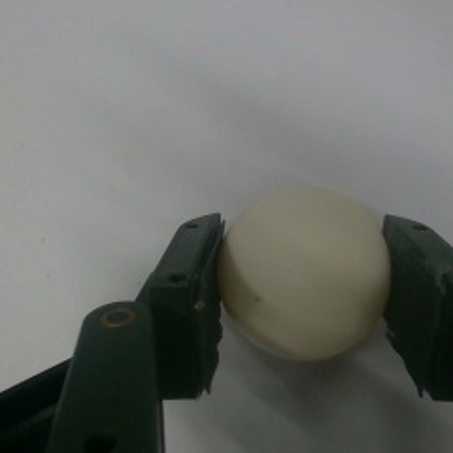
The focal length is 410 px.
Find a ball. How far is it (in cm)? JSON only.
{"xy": [301, 274], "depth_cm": 8.3}
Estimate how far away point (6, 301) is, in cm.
11.5
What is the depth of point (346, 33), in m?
0.147
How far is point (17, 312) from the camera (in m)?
0.114
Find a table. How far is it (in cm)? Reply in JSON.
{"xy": [48, 114], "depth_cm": 13.4}
